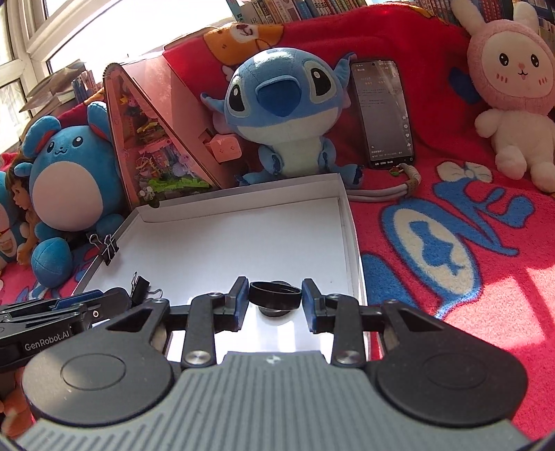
How distant is the surface at (256, 153) from the phone at (382, 111)?

Around 0.191m.

